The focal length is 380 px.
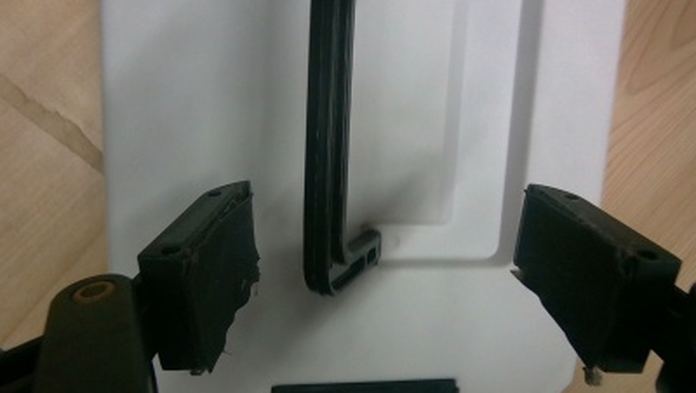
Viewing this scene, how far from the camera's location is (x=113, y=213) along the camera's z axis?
0.125m

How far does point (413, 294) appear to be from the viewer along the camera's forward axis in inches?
5.54

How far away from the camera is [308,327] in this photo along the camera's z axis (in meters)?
0.137

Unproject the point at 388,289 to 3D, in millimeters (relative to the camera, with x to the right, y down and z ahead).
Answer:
(15, 34, 140)

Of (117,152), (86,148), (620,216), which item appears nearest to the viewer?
(117,152)

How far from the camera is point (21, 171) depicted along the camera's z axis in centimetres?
14.2

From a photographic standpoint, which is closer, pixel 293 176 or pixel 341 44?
pixel 341 44

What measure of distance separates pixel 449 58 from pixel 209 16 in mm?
83

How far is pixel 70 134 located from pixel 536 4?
7.12 inches

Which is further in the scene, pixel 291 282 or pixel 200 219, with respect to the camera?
pixel 291 282

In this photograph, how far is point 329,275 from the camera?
0.105 metres

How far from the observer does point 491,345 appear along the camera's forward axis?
0.479ft

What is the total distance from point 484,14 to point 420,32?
0.025m

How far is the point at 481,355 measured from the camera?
146 mm

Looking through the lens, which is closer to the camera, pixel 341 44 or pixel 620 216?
pixel 341 44

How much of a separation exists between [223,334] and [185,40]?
0.311ft

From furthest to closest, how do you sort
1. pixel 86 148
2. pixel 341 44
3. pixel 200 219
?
pixel 86 148, pixel 341 44, pixel 200 219

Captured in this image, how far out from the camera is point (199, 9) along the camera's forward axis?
122 mm

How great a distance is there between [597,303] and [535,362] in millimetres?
92

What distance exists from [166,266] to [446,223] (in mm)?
102

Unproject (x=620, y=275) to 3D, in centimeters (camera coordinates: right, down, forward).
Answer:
(4.9, 1.4, 6.7)

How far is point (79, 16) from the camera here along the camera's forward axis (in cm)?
13.6

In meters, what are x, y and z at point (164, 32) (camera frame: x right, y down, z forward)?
(-0.059, -0.053, 0.121)
